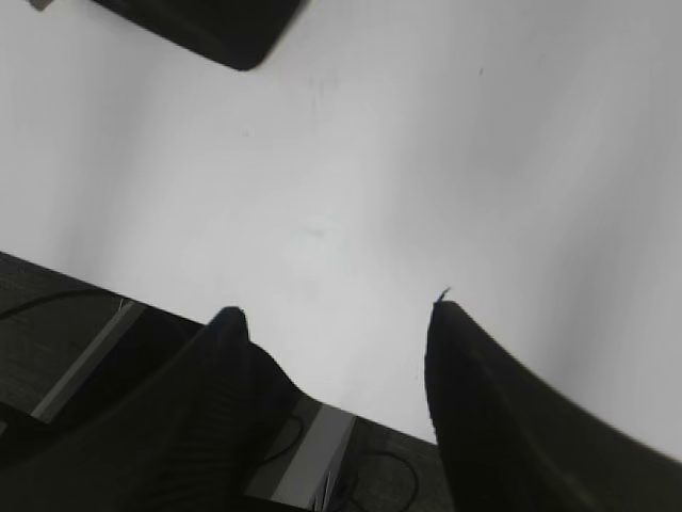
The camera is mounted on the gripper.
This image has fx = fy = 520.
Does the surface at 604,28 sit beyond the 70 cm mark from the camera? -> no
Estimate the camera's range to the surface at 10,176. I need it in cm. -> 40.0 cm
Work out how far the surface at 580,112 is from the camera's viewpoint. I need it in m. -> 0.308 m
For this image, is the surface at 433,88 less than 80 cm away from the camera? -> yes
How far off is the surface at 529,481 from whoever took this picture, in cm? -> 6.6 cm
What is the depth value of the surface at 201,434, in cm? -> 8.5 cm
